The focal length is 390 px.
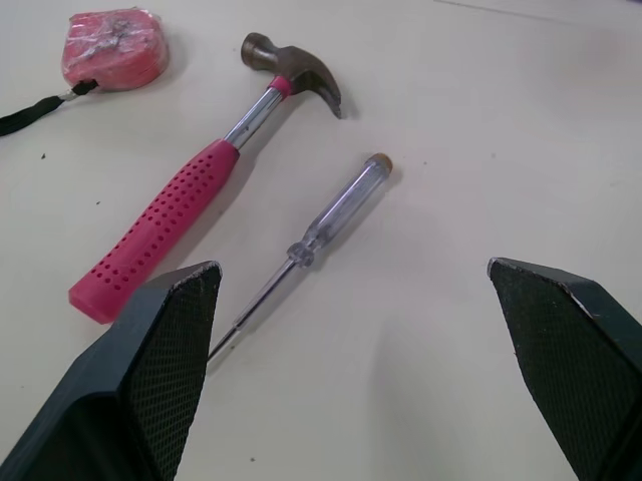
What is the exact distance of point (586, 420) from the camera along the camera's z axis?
0.066 meters

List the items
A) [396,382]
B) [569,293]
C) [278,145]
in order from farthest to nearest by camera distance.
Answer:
[278,145] > [396,382] > [569,293]

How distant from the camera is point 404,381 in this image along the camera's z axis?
14.7cm

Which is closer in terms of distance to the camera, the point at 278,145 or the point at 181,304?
the point at 181,304

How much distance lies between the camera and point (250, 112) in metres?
0.205

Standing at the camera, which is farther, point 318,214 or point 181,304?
point 318,214

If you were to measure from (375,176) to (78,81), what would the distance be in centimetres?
18.1

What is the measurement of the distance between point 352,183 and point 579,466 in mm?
136

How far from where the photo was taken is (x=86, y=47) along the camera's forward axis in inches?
8.91

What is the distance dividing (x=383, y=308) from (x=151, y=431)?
0.376ft

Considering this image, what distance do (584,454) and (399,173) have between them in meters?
0.146

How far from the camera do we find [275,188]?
0.194m

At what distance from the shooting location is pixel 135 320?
0.065 metres

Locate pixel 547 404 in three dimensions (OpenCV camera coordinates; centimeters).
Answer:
(4.5, 3.2, 7.7)

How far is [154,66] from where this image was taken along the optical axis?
0.231 m

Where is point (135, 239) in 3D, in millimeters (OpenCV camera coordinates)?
(-79, -1, 168)

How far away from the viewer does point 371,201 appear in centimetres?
18.7

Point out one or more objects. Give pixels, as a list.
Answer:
- small clear screwdriver (326, 227)
